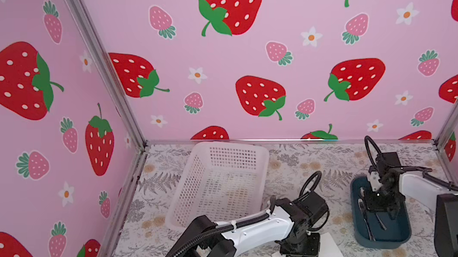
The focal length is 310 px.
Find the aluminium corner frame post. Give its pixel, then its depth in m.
(112, 61), 1.008 m
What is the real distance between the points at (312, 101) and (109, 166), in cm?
73.8
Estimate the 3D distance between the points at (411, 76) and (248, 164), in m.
0.635
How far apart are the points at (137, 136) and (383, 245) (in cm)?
97.9
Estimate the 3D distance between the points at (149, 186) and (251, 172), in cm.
36.2
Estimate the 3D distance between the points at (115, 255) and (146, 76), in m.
0.588
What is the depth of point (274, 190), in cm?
109.8
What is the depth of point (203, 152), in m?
1.099
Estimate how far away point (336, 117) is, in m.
1.197
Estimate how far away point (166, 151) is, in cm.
121.5
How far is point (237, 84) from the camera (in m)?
1.095
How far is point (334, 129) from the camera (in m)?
1.241
